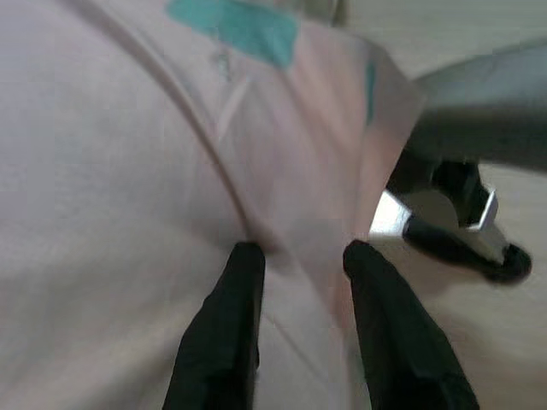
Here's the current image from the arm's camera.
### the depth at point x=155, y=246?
Approx. 8.6 cm.

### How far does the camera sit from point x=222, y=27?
Approx. 10.6 cm.

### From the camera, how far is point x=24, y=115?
Approx. 7.6 cm.

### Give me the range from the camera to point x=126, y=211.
Approx. 8.2 cm.

